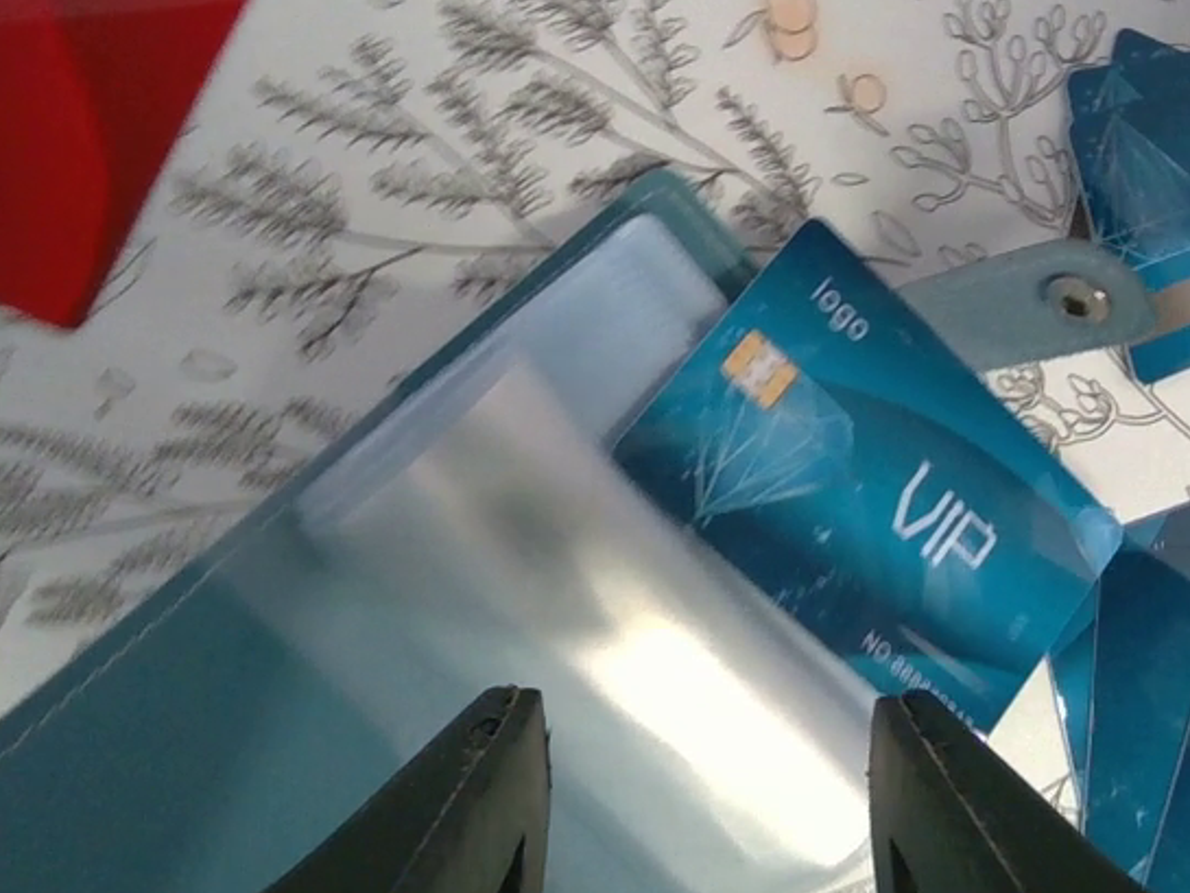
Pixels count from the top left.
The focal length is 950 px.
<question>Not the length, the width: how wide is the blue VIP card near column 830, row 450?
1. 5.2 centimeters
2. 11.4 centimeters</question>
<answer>1</answer>
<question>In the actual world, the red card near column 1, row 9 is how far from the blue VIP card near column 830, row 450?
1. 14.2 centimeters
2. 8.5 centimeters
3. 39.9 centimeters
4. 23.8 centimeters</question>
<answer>1</answer>
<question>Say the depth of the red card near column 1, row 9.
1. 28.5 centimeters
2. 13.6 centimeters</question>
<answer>2</answer>
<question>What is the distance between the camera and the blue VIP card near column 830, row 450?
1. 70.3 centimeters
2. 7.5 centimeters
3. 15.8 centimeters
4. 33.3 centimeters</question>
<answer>3</answer>
